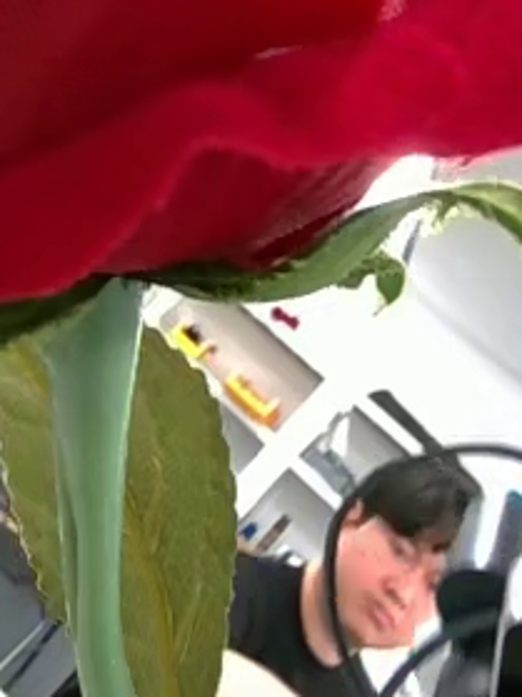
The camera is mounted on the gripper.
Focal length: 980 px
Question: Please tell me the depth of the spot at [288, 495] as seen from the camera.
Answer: 5.89 m

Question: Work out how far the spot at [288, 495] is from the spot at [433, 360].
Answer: 1.23 m

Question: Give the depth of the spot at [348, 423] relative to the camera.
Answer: 6.09 m

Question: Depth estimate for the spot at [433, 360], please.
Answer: 6.17 m

